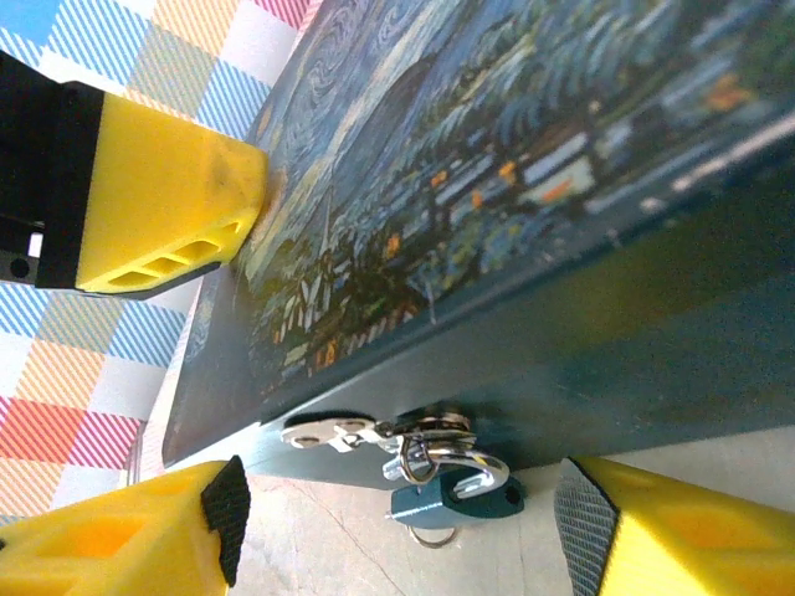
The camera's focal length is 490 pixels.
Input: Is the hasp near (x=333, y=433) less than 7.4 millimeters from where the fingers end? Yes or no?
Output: No.
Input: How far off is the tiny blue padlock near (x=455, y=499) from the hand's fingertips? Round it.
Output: Around 3 centimeters to the tiny blue padlock near (x=455, y=499).
